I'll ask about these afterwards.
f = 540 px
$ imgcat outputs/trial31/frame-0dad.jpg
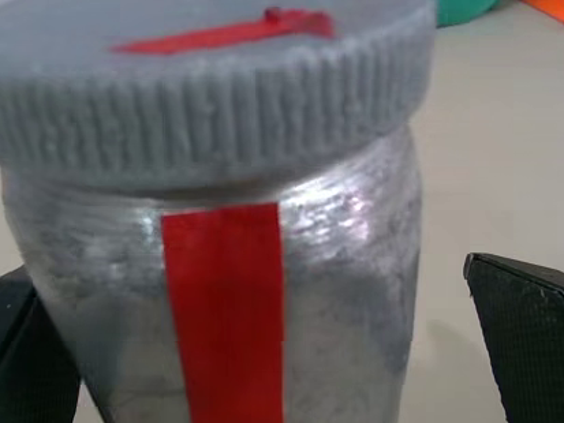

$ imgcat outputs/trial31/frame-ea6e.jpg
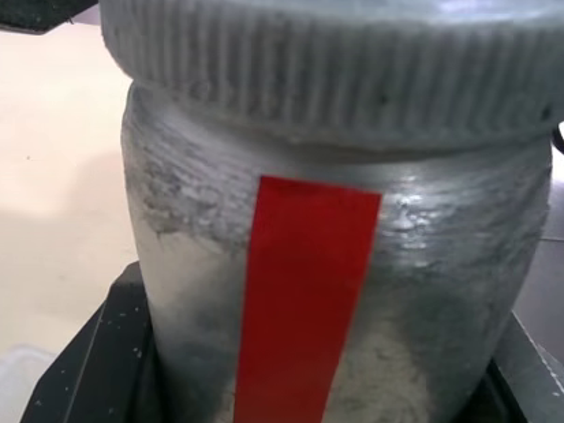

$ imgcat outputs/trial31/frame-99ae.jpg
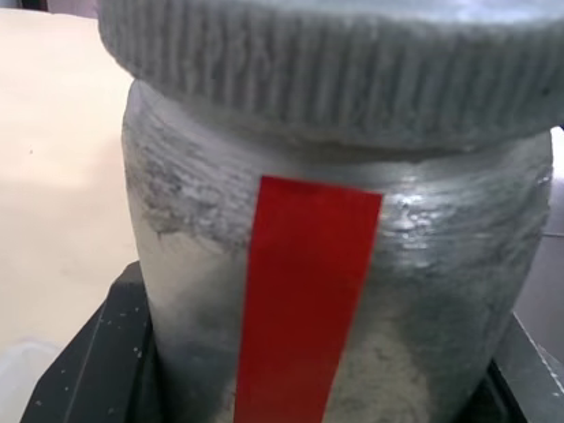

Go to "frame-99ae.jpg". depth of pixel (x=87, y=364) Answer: About 6.3 centimetres
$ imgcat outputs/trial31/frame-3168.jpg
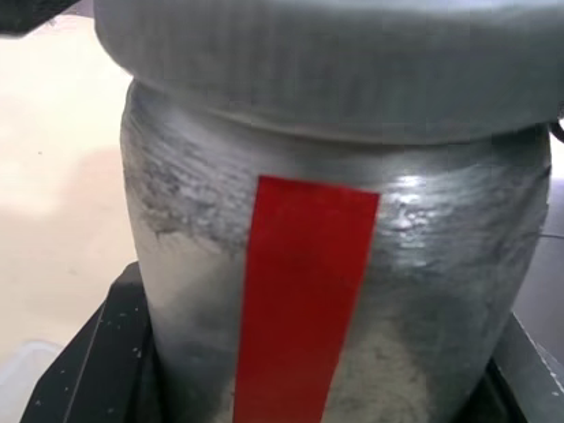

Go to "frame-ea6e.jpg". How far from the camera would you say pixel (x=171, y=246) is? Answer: About 5.7 centimetres
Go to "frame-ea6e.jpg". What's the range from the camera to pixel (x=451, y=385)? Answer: About 6.2 centimetres
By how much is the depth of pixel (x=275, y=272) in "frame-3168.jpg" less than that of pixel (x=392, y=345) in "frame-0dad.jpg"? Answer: 2.5 centimetres
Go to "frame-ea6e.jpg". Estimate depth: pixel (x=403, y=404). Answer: About 6.0 centimetres
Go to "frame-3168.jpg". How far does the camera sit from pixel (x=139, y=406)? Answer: About 6.1 centimetres
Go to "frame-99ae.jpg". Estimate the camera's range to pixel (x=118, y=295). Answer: About 7.3 centimetres
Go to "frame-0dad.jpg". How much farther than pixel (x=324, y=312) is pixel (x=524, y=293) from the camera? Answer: About 2.4 centimetres
